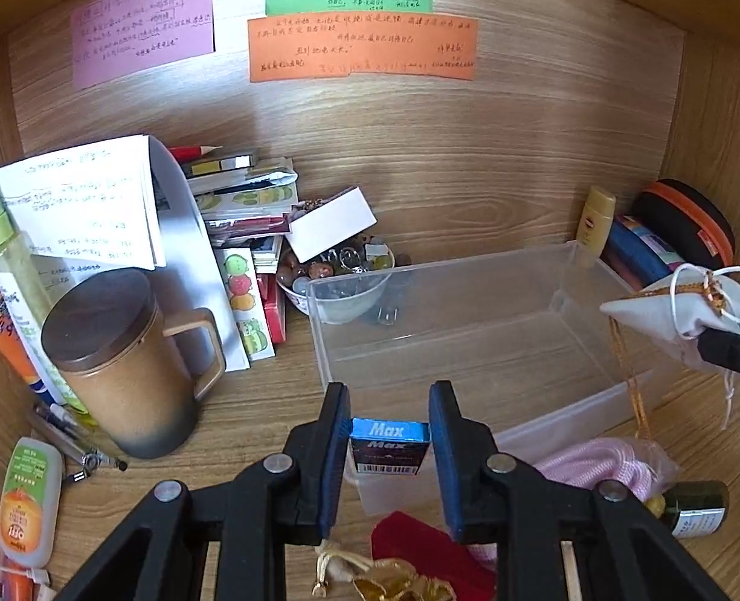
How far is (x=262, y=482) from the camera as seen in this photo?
72mm

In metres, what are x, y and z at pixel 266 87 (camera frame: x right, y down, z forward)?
(-0.093, -0.187, 0.279)

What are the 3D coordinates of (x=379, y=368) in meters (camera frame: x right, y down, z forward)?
(0.007, 0.057, 0.306)

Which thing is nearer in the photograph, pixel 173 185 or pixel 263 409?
pixel 173 185

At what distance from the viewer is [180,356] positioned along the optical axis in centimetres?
24.5

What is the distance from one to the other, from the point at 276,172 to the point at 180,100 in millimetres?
129

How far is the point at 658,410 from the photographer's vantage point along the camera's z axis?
245 mm

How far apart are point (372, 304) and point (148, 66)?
29.9 centimetres

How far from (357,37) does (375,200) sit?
165 mm

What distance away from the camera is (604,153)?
37.0 centimetres

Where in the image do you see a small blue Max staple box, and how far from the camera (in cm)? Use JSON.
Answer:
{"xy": [389, 446], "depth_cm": 11.6}

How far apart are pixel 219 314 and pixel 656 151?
0.56 metres

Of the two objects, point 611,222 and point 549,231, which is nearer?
point 611,222

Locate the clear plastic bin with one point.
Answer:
(489, 333)

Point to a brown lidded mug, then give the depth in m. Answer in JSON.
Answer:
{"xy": [120, 357], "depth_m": 0.175}

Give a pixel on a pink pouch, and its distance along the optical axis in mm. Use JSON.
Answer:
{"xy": [603, 459], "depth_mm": 175}

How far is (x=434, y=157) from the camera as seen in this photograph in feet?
1.15

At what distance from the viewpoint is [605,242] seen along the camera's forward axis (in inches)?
15.52

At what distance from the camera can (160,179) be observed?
177 millimetres

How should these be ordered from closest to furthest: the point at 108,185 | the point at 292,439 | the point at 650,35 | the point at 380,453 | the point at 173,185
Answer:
1. the point at 292,439
2. the point at 380,453
3. the point at 108,185
4. the point at 173,185
5. the point at 650,35

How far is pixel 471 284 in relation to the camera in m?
0.31
